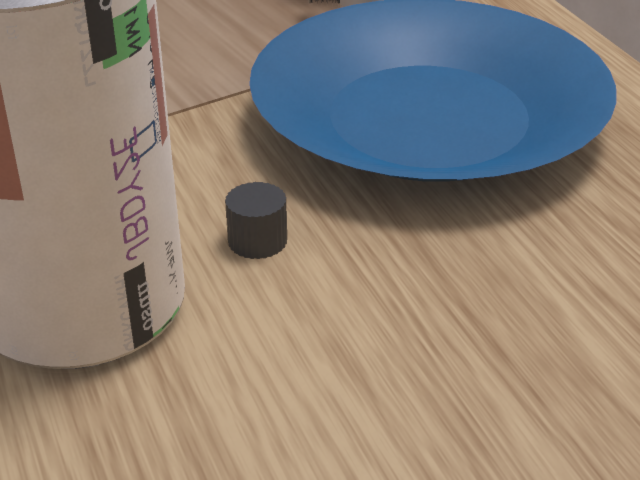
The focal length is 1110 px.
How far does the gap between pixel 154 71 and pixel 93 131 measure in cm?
2.5

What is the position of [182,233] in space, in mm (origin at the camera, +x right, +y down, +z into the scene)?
(-47, -2, 383)

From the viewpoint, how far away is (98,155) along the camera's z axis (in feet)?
0.939

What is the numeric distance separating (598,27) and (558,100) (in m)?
0.662

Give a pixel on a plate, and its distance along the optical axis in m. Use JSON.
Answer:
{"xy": [433, 89], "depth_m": 0.453}

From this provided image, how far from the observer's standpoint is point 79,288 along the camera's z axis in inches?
12.09

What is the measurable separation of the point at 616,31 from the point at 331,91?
2.148ft

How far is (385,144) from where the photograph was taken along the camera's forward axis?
0.420m

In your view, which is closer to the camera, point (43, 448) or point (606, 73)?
point (43, 448)

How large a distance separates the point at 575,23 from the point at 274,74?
0.157 metres

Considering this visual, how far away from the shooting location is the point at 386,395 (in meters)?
0.321

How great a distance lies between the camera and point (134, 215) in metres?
0.305

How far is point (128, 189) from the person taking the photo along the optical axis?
29.9 cm

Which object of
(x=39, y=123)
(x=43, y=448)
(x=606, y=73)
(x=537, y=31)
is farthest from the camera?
(x=537, y=31)

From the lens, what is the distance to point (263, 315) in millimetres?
349

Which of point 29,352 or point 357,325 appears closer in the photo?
point 29,352

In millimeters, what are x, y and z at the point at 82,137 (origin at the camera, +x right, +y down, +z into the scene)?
(-60, -26, 281)

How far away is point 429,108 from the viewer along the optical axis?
0.441m
